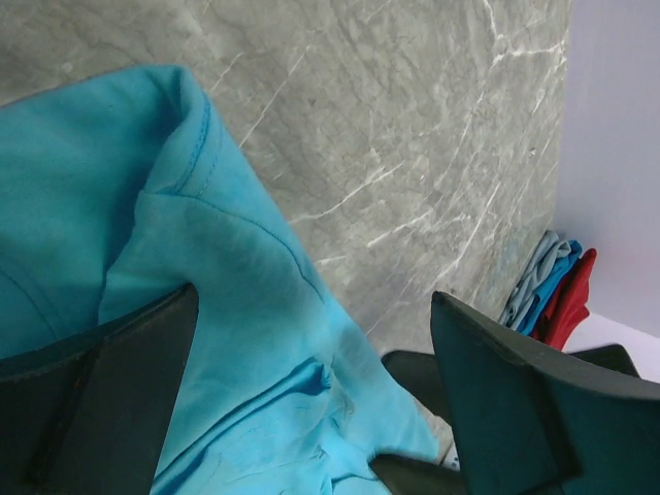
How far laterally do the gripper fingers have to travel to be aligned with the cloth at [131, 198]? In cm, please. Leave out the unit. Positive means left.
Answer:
5.5
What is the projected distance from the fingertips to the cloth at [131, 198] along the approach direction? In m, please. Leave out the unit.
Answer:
0.010
